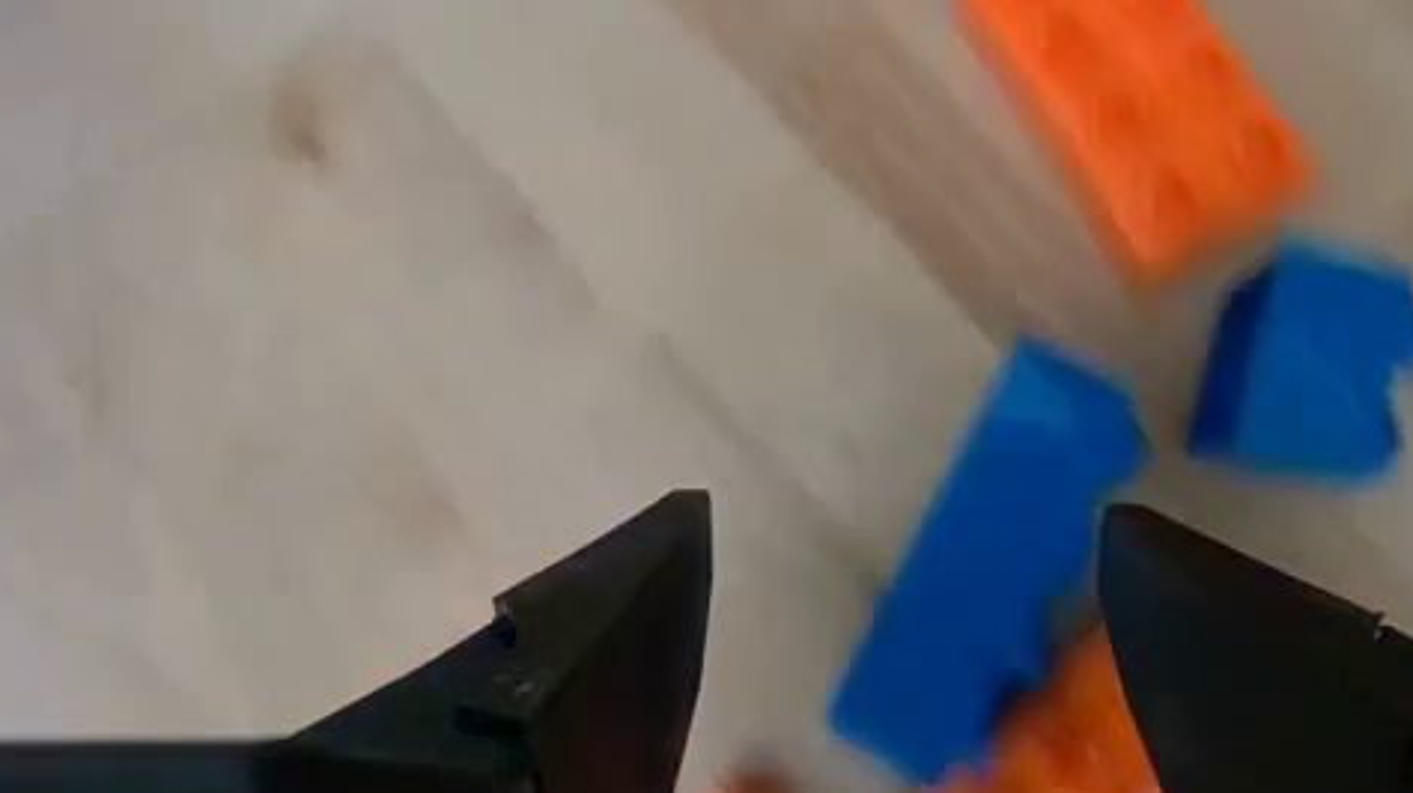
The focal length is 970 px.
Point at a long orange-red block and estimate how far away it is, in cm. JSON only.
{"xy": [1131, 76], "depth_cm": 15.6}
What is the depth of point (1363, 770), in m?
0.065
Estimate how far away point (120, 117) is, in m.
0.199
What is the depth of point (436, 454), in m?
0.181
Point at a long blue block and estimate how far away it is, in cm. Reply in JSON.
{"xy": [982, 558], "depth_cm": 13.7}
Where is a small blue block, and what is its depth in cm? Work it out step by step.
Pixel: (1313, 368)
Endpoints: (1284, 476), (1342, 254)
Apparent size = sqrt((1342 - 1284)^2 + (476 - 254)^2) = 229 px
Physical size: about 3.2 cm
Distance from the camera = focal length * physical size / apparent size = 970 * 3.2 / 229 = 13.6 cm
